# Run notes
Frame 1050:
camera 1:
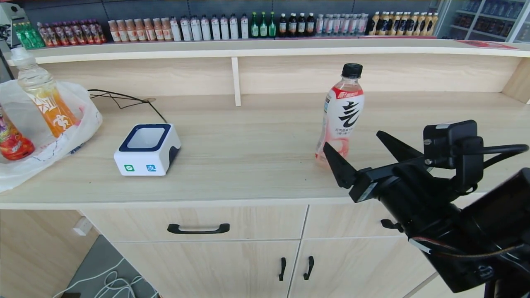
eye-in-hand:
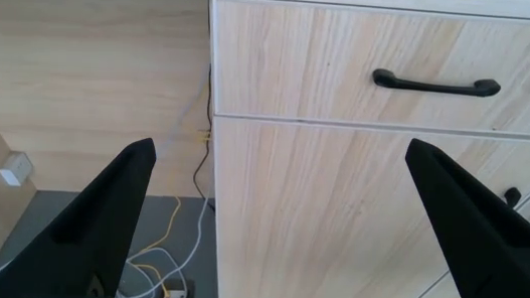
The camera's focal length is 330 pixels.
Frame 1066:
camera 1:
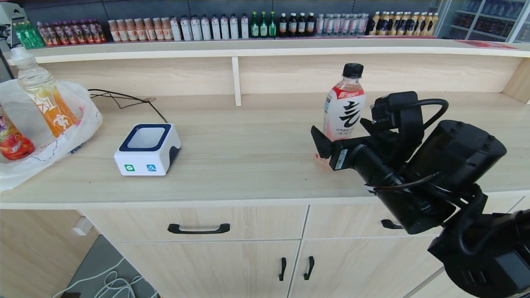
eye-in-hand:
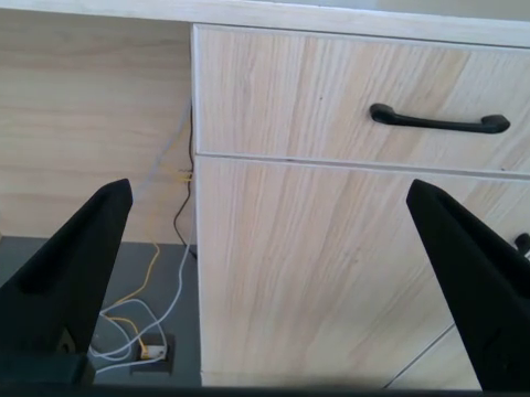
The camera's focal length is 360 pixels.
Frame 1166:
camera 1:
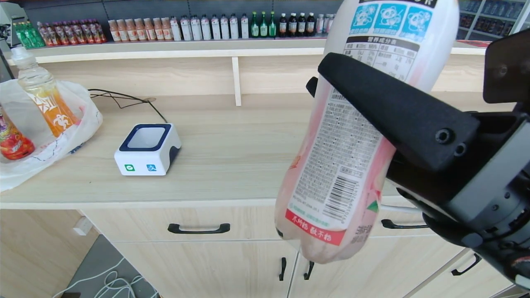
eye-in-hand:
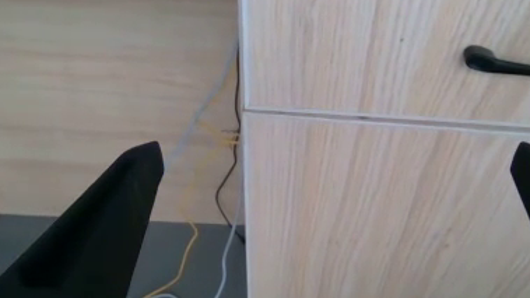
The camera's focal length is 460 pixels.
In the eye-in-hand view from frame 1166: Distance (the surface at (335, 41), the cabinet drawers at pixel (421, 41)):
53 millimeters
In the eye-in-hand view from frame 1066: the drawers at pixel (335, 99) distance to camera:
293 millimeters
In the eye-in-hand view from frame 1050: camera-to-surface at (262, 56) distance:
288 millimeters
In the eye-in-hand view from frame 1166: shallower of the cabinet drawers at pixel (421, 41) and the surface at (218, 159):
the cabinet drawers at pixel (421, 41)
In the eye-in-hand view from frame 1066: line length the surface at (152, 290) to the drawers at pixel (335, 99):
1042 millimeters
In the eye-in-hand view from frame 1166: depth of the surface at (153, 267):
1232 millimeters
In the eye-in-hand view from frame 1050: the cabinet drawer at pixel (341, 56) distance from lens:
286 millimeters
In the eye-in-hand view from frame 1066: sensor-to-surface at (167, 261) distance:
1240 millimeters
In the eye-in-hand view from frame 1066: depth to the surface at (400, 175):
350 millimeters
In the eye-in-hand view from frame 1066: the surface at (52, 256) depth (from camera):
87 millimeters
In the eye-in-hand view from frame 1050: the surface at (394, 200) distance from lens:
423 millimeters
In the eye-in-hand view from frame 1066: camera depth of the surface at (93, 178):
1084 millimeters
